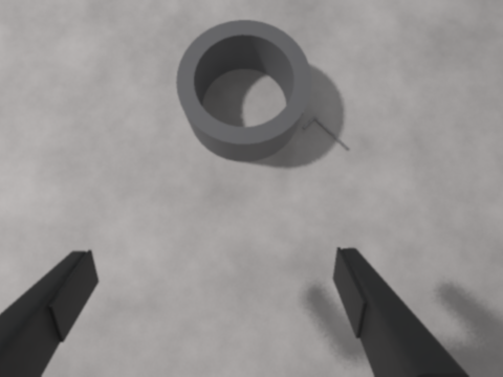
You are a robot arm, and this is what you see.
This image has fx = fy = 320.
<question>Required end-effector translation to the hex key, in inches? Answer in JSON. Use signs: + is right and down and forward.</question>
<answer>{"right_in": 3.4, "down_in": -0.3, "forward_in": 6.9}</answer>
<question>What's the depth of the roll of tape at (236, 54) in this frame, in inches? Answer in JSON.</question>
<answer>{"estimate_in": 10.9}</answer>
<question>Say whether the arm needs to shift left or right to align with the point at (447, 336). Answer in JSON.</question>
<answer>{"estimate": "right"}</answer>
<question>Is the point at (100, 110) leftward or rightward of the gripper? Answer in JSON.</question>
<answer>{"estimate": "left"}</answer>
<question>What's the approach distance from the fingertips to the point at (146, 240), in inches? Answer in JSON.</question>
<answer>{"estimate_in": 4.9}</answer>
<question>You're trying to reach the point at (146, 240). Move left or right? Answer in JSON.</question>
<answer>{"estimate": "left"}</answer>
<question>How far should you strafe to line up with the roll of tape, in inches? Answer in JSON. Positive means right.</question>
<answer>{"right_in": 0.3}</answer>
